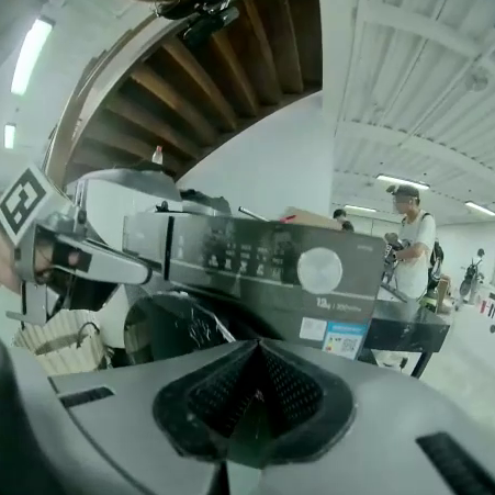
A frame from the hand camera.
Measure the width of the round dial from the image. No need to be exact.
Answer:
Roughly 65 millimeters.
